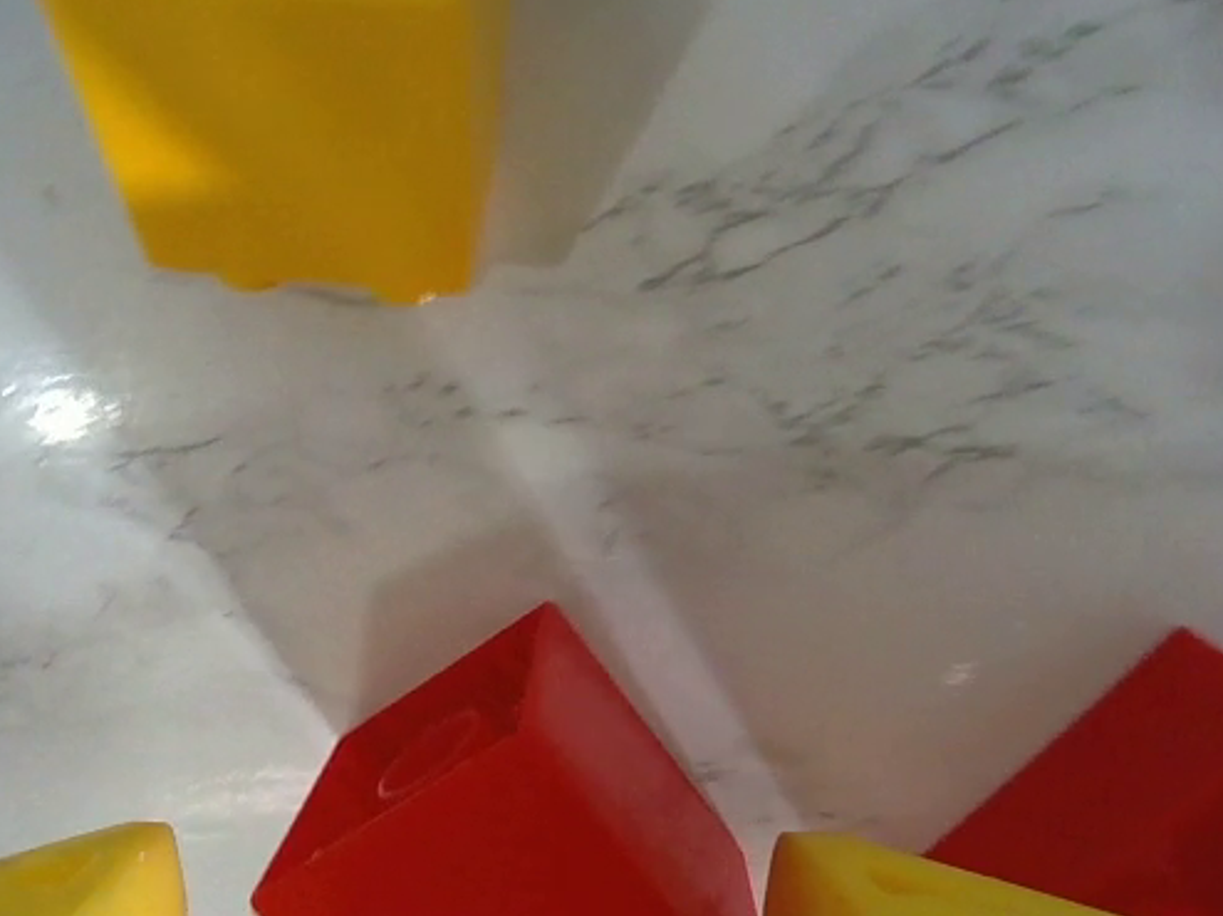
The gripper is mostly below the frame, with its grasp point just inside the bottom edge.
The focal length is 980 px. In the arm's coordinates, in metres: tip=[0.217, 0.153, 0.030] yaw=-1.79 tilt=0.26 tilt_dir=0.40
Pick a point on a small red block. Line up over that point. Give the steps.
Small red block: at (533, 894)
Going straight down, the gripper lands at: (476, 879)
Error right in the picture ≈ 0.006 m
Error up in the picture ≈ 0.002 m
Picture right, in the arm's axes = (cos(yaw), sin(yaw)) = (cos(-1.79), sin(-1.79)) = (-0.217, -0.976)
Picture up, in the arm's axes = (-sin(yaw), cos(yaw)) = (0.976, -0.217)
Move = error right * picture right + error up * picture up = 0.006 * (-0.217, -0.976) + 0.002 * (0.976, -0.217) = (0.001, -0.006) m
Goal = tip + move = (0.217, 0.153) + (0.001, -0.006) = (0.218, 0.147) m
Distance to move = sqrt(0.001^2 + (-0.006)^2) = 0.006 m
Lined up before moving (within 0.02 m)? 0.006 < 0.02, so yes
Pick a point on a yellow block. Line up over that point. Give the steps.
Yellow block: at (285, 75)
Going straight down, the gripper lands at: (476, 879)
Error right in the picture ≈ -0.013 m
Error up in the picture ≈ 0.071 m
Picture right, in the arm's axes = (cos(yaw), sin(yaw)) = (cos(-1.79), sin(-1.79)) = (-0.217, -0.976)
Picture up, in the arm's axes = (-sin(yaw), cos(yaw)) = (0.976, -0.217)
Move = error right * picture right + error up * picture up = -0.013 * (-0.217, -0.976) + 0.071 * (0.976, -0.217) = (0.072, -0.003) m
Goal = tip + move = (0.217, 0.153) + (0.072, -0.003) = (0.289, 0.150) m
Distance to move = sqrt(0.072^2 + (-0.003)^2) = 0.072 m
Lined up before moving (within 0.02 m)? 0.072 >= 0.02, so no
